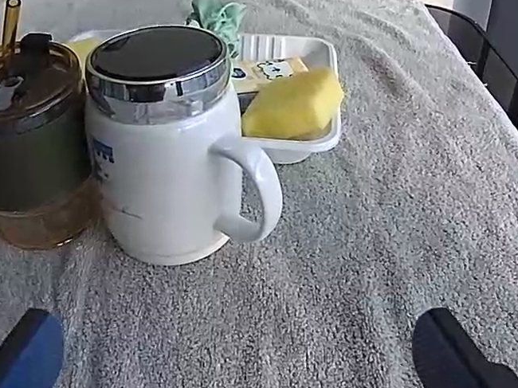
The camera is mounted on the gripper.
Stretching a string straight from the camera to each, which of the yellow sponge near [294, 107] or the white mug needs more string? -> The yellow sponge.
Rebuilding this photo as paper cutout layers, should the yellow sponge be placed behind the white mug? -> Yes.
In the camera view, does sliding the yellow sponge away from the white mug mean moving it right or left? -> Right.
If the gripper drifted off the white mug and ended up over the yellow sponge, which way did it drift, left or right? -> Right.
